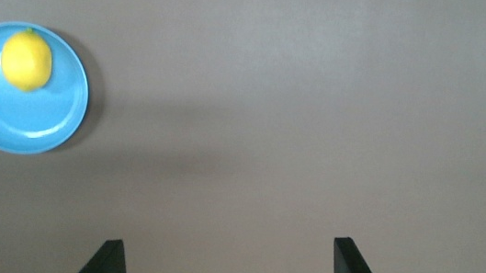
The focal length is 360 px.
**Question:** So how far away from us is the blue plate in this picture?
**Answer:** 55.5 cm

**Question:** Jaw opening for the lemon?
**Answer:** 6.8 cm

